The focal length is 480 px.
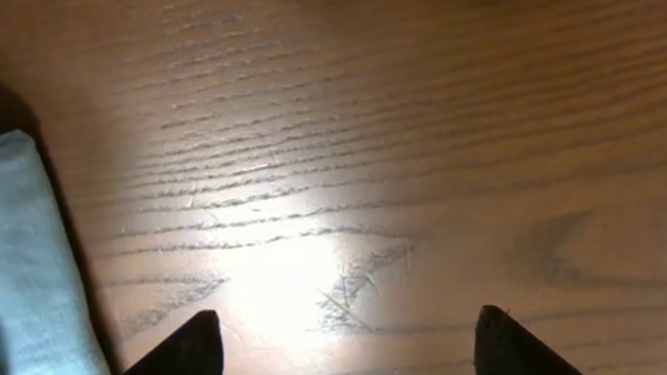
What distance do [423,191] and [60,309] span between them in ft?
0.497

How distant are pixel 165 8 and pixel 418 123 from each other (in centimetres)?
10.3

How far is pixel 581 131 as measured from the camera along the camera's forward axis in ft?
0.635

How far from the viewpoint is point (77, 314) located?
196 mm

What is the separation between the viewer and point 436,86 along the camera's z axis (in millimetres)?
184

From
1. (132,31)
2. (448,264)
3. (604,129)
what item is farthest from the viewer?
(448,264)

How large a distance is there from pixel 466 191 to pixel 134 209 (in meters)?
0.138

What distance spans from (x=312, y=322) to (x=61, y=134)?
0.432ft

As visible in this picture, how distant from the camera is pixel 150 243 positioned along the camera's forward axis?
0.206 m

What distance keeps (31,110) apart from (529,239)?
0.210m

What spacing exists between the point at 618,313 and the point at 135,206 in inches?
8.99

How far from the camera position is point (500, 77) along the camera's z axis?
18.4 centimetres

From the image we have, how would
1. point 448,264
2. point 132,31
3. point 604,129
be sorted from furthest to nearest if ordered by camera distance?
point 448,264, point 604,129, point 132,31

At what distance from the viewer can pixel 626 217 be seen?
210mm

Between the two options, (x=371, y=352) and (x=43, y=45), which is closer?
(x=43, y=45)

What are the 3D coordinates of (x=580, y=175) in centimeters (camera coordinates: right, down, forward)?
(10.5, -0.5, 20.1)

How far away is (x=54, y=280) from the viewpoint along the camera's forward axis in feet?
0.617

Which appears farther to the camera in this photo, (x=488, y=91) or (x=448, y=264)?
(x=448, y=264)

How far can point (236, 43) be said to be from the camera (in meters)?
0.175

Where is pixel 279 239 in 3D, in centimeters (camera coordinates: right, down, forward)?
(-2.3, 2.2, 20.8)

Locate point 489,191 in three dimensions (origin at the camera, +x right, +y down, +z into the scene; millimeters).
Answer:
(66, 2, 203)

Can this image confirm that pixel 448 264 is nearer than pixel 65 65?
No

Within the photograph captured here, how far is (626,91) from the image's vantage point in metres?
0.188
